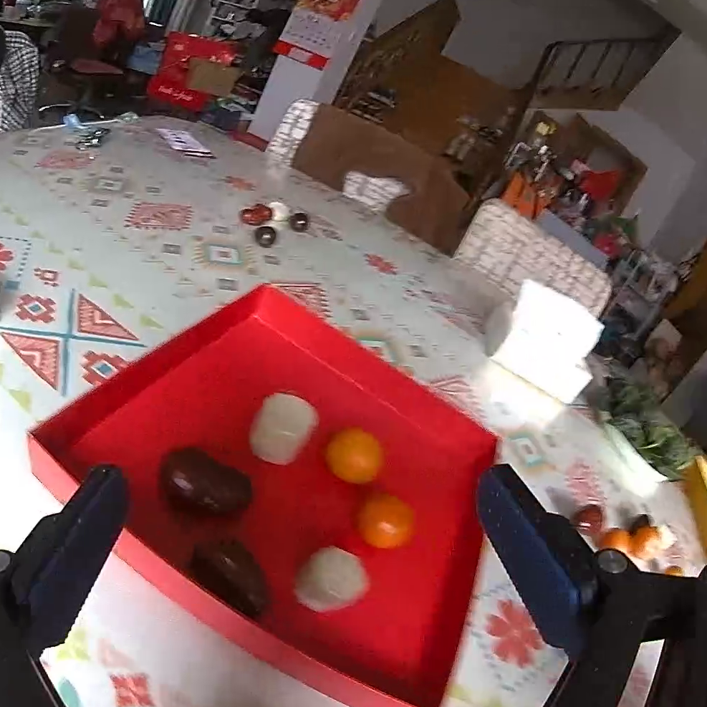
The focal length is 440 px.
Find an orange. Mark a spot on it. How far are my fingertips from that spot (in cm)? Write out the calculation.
Where the fingertips would meet: at (303, 457), depth ≈ 13.1 cm
Orange: at (355, 455), depth ≈ 26.2 cm
Forward = object depth − fingertip depth = 26.2 − 13.1 = 13.1 cm
Right of the fingertips ≈ 3.2 cm
Down from the fingertips ≈ 3.4 cm
Distance = √(forward² + right² + down²) = √(13.1² + 3.2² + 3.4²) = 13.9 cm
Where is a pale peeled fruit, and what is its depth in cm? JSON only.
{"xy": [332, 581], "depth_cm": 18.4}
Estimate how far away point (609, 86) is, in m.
3.274
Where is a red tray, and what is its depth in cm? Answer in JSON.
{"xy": [383, 655], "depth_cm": 18.8}
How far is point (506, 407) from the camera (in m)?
0.439
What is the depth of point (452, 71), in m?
3.578
